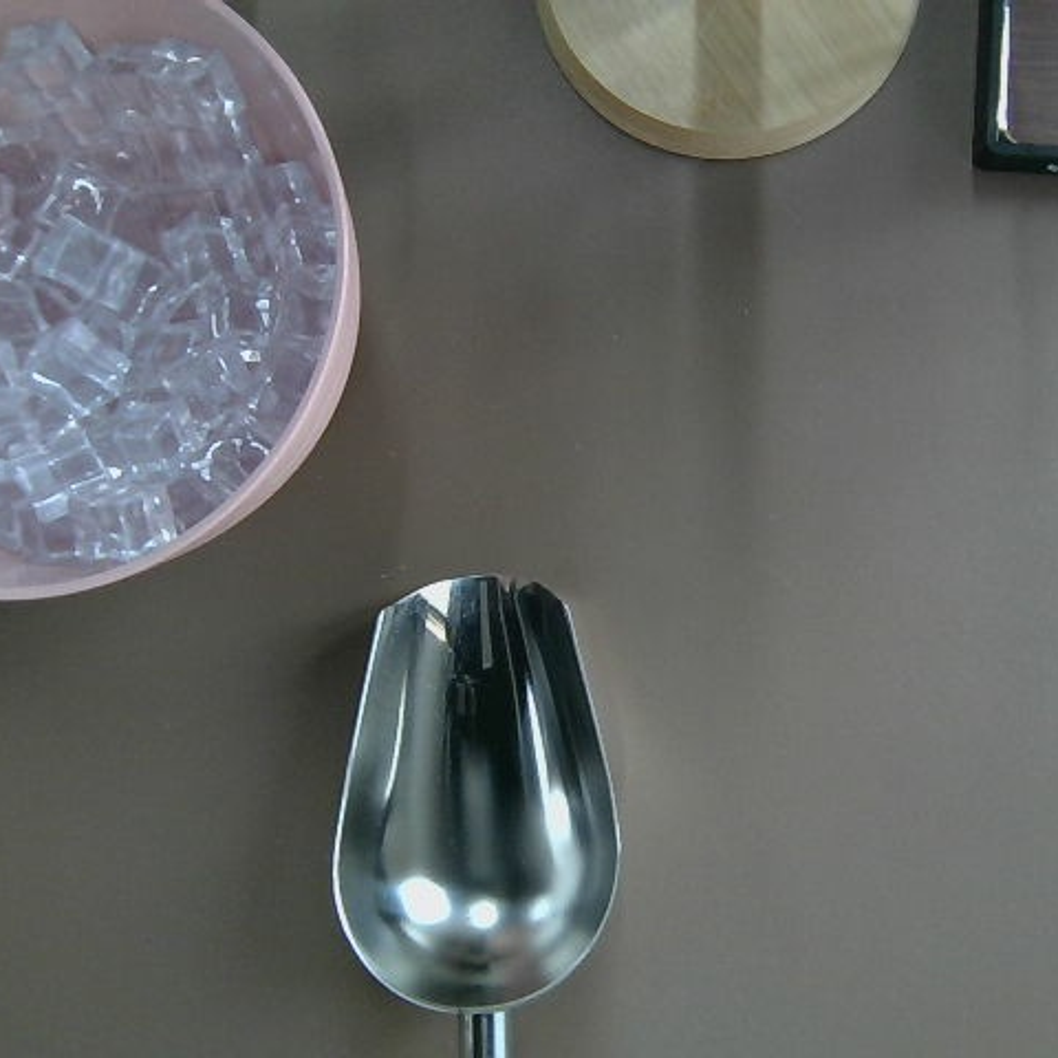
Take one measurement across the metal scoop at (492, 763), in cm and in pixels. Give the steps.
Physical span: about 14.5 cm
Edges: (448, 1011), (524, 584)
Span in the image = sqrt((524 - 448)^2 + (1011 - 584)^2) = 434 px
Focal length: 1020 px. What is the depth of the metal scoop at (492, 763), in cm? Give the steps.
Distance from the camera = focal length * physical span / span in the image = 1020 * 14.5 / 434 = 34.1 cm
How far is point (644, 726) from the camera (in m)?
0.384
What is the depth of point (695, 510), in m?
0.389
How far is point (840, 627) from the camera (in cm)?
38.5
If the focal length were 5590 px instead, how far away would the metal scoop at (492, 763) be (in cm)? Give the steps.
Distance from the camera = focal length * physical span / span in the image = 5590 * 14.5 / 434 = 186.8 cm
